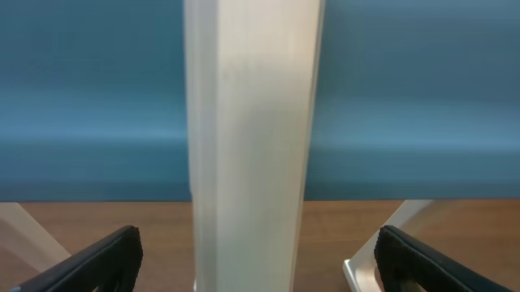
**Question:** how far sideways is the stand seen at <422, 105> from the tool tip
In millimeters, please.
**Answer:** right by 58 millimeters

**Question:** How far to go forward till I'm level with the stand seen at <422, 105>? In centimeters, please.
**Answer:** 1.8 centimeters

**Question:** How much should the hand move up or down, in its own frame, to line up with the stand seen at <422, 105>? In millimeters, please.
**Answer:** up by 43 millimeters

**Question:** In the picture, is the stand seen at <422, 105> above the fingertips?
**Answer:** yes

